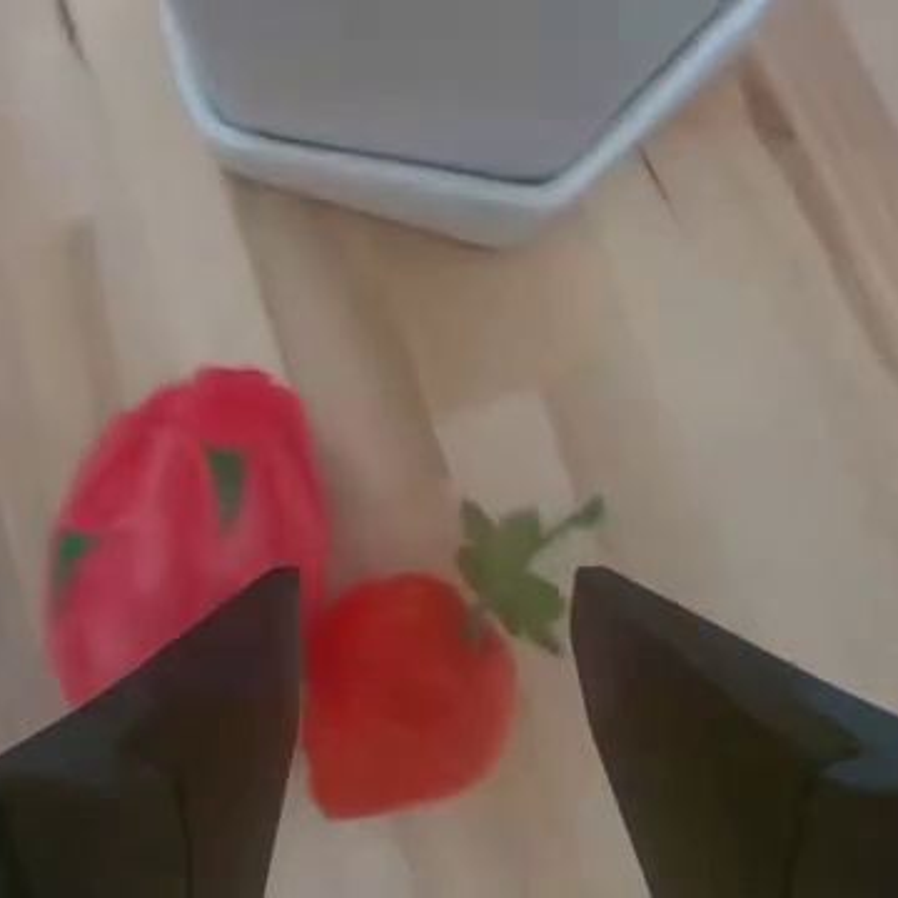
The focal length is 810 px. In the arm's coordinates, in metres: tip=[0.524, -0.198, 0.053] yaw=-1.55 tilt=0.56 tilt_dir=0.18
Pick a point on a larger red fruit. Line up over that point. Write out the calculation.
Larger red fruit: at (193, 510)
Going straight down, the gripper lands at: (454, 595)
Gap right in the picture ≈ -0.040 m
Gap up in the picture ≈ 0.013 m
Picture right, in the arm's axes = (cos(yaw), sin(yaw)) = (cos(-1.55), sin(-1.55)) = (0.021, -1.000)
Picture up, in the arm's axes = (-sin(yaw), cos(yaw)) = (1.000, 0.021)
Move = gap right * picture right + gap up * picture up = -0.040 * (0.021, -1.000) + 0.013 * (1.000, 0.021) = (0.012, 0.040) m
New position = tip + move = (0.524, -0.198) + (0.012, 0.040) = (0.536, -0.158) m
Length of the move = sqrt(0.012^2 + 0.040^2) = 0.042 m
Lined up before the move (within 0.02 m)? 0.042 >= 0.02, so no
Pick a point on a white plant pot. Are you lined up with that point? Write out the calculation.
White plant pot: at (437, 113)
Going straight down, the gripper lands at: (454, 595)
Gap right in the picture ≈ -0.001 m
Gap up in the picture ≈ 0.079 m
Picture right, in the arm's axes = (cos(yaw), sin(yaw)) = (cos(-1.55), sin(-1.55)) = (0.021, -1.000)
Picture up, in the arm's axes = (-sin(yaw), cos(yaw)) = (1.000, 0.021)
Move = gap right * picture right + gap up * picture up = -0.001 * (0.021, -1.000) + 0.079 * (1.000, 0.021) = (0.079, 0.003) m
New position = tip + move = (0.524, -0.198) + (0.079, 0.003) = (0.603, -0.195) m
Length of the move = sqrt(0.079^2 + 0.003^2) = 0.079 m
Lined up (within 0.02 m)? 0.079 >= 0.02, so no
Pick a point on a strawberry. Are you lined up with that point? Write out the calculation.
Strawberry: at (410, 657)
Going straight down, the gripper lands at: (454, 595)
Gap right in the picture ≈ -0.007 m
Gap up in the picture ≈ -0.009 m
Picture right, in the arm's axes = (cos(yaw), sin(yaw)) = (cos(-1.55), sin(-1.55)) = (0.021, -1.000)
Picture up, in the arm's axes = (-sin(yaw), cos(yaw)) = (1.000, 0.021)
Move = gap right * picture right + gap up * picture up = -0.007 * (0.021, -1.000) + (-0.009) * (1.000, 0.021) = (-0.009, 0.007) m
New position = tip + move = (0.524, -0.198) + (-0.009, 0.007) = (0.515, -0.191) m
Length of the move = sqrt((-0.009)^2 + 0.007^2) = 0.011 m
Lined up (within 0.02 m)? 0.011 < 0.02, so yes
